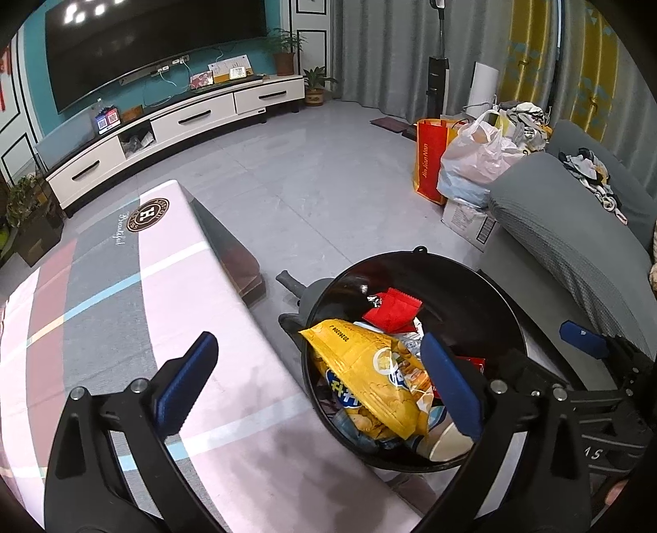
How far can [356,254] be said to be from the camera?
32.99 inches

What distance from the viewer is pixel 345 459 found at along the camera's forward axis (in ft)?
0.474

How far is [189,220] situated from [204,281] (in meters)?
0.119

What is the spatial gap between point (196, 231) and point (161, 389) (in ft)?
0.897

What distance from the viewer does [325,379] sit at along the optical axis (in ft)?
0.659

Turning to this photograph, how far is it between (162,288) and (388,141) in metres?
1.607

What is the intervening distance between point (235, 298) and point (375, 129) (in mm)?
1777

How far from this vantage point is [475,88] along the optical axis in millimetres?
1006

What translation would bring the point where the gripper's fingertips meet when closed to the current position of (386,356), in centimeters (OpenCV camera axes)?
(4.6, 2.8, 2.8)

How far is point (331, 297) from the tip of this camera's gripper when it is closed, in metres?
0.107

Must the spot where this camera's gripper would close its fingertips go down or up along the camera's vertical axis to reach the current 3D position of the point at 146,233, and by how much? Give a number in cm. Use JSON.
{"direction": "up", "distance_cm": 7.8}

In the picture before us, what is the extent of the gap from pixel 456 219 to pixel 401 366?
0.854 metres

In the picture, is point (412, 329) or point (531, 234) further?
point (531, 234)

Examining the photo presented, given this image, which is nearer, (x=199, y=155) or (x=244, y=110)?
(x=199, y=155)

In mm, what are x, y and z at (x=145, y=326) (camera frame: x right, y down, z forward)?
(-181, 66, 212)

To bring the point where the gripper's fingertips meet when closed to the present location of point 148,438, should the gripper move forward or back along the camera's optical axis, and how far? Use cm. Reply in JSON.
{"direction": "back", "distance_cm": 8.8}

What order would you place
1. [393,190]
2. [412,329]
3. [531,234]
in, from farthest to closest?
[393,190] → [531,234] → [412,329]

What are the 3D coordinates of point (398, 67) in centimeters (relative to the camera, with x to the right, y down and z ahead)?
(64.2, -159.8, 151.6)

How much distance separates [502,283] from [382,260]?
57.6 cm

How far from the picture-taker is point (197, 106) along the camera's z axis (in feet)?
4.287

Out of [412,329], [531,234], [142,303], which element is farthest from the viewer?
[531,234]

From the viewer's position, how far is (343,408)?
0.183m

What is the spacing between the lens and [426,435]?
0.521 ft

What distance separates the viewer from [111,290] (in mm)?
240

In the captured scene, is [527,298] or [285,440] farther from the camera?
[527,298]

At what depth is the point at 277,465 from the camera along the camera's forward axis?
0.463ft

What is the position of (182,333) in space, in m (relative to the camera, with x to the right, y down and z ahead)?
(-0.131, 0.068, 0.211)
